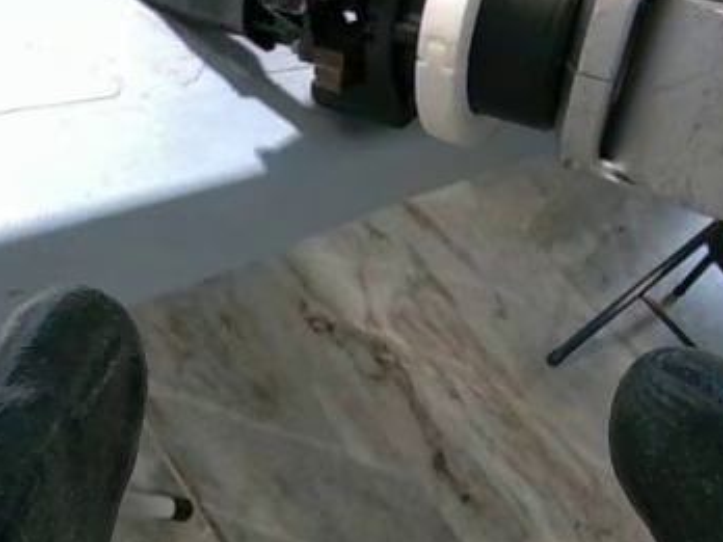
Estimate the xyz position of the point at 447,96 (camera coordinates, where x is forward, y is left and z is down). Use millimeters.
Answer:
(194, -20, -40)

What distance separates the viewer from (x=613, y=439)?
0.103m

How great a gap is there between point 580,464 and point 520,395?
12.9 cm

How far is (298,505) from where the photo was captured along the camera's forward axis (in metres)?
0.940

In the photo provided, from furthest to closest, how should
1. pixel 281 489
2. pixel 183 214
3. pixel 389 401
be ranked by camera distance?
pixel 389 401 → pixel 281 489 → pixel 183 214

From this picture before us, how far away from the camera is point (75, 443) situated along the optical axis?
0.073 m

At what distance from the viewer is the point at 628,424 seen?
3.91 inches

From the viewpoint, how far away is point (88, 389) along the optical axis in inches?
3.10

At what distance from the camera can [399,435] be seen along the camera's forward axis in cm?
106.6

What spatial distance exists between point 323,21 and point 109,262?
73 millimetres

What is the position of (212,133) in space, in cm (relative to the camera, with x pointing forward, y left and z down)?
(20.3, 3.6, -3.3)

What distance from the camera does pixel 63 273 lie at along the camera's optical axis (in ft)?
0.578

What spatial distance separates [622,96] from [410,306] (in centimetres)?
104.6

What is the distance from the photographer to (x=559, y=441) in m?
1.202

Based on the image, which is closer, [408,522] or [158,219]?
[158,219]

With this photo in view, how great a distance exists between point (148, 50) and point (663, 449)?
0.171m

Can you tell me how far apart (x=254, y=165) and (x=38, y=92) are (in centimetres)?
5.2

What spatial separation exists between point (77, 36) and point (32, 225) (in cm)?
6.6

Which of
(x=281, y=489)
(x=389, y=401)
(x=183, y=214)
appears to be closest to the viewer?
(x=183, y=214)

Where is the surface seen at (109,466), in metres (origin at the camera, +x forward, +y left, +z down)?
(0.083, 0.026, 0.020)

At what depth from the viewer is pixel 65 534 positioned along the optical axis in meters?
0.070

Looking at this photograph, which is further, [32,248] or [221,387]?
[221,387]

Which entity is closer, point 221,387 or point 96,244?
point 96,244
